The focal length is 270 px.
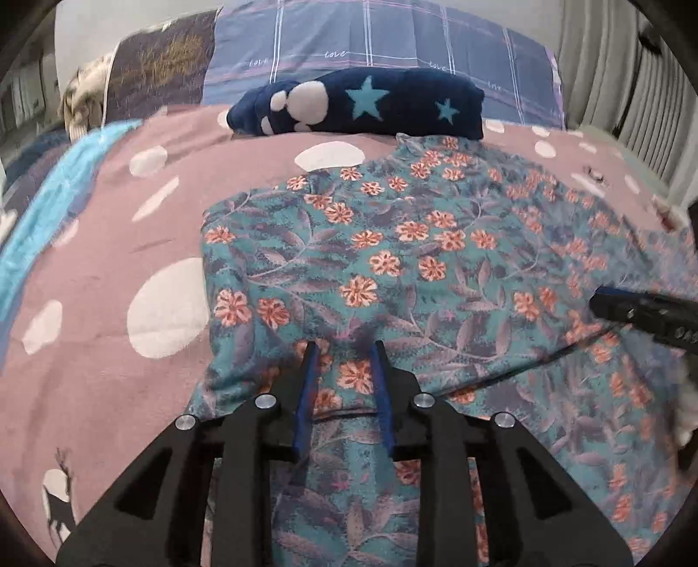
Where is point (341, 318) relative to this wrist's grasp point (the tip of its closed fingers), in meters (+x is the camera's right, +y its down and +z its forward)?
(-0.002, -0.019, -0.006)

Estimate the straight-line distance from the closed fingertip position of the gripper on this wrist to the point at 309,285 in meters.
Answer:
0.039

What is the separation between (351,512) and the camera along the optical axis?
70mm

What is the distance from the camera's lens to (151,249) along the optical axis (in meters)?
0.167

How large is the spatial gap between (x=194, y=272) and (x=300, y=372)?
0.106 meters

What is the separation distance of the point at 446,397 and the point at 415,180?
0.177 metres

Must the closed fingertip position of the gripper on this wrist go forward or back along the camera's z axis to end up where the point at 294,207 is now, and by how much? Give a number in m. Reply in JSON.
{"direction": "forward", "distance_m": 0.044}

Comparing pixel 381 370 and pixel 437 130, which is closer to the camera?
pixel 381 370

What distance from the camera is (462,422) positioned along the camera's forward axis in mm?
69

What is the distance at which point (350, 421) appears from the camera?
0.309ft

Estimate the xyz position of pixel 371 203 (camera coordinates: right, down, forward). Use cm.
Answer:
(1.8, -5.8, 18.8)

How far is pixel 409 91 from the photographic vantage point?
23.8 cm

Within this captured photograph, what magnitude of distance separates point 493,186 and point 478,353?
17.0 cm

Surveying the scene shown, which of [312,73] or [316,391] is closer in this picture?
[316,391]

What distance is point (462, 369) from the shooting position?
0.107 metres

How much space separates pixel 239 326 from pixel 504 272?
152mm

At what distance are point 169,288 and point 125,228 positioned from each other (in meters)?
0.147

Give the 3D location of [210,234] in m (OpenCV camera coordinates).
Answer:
(-0.082, -0.030, 0.146)

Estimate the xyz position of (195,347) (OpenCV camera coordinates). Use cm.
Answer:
(-7.6, 3.2, 11.8)

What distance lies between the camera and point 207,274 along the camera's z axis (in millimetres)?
128

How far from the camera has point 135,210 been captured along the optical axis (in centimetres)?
23.2

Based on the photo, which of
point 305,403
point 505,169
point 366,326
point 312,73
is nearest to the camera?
point 305,403

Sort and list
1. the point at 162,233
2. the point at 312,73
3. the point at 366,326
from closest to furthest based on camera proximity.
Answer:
the point at 366,326 → the point at 162,233 → the point at 312,73

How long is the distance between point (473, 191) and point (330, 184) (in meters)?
0.121

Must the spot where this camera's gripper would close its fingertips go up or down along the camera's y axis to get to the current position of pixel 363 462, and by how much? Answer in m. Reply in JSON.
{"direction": "down", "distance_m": 0.031}

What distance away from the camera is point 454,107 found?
22.7cm

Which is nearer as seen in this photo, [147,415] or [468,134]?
[147,415]
